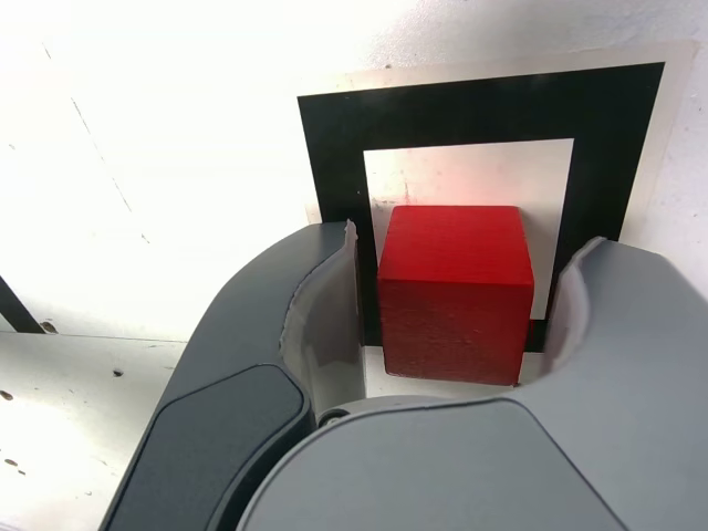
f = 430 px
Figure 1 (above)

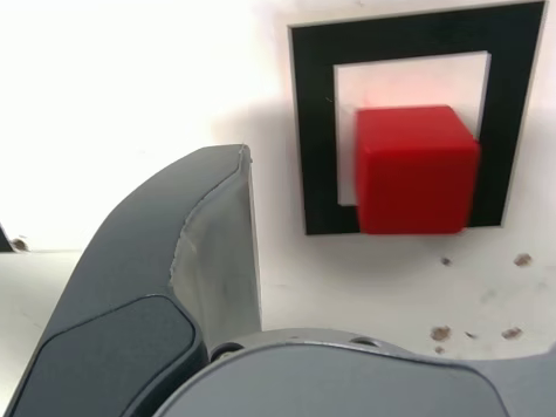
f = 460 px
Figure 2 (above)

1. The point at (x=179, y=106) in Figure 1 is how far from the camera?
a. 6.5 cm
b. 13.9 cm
b. 13.9 cm
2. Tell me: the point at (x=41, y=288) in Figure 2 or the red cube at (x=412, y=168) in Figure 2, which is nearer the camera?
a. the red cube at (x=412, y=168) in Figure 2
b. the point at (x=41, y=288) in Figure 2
a. the red cube at (x=412, y=168) in Figure 2
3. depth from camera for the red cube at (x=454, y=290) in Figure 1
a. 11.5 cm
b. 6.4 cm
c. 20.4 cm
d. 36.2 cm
a. 11.5 cm
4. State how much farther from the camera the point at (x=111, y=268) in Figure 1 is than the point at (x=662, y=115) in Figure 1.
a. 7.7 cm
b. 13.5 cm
a. 7.7 cm
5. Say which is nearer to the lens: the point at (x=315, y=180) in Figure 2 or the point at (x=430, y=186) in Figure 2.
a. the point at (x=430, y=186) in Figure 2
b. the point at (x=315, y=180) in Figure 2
a. the point at (x=430, y=186) in Figure 2
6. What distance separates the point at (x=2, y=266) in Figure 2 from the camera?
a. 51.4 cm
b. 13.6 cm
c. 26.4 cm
c. 26.4 cm
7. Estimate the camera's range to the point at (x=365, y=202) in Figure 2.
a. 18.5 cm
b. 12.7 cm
a. 18.5 cm
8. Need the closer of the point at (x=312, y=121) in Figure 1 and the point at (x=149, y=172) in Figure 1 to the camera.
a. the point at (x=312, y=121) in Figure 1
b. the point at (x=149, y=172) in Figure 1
a. the point at (x=312, y=121) in Figure 1
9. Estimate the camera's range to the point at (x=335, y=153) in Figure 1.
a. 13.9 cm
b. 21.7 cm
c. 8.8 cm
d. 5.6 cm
a. 13.9 cm
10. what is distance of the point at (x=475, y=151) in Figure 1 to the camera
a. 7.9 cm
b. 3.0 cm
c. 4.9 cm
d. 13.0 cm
d. 13.0 cm
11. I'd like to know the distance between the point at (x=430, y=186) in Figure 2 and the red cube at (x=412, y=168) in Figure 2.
1.1 cm
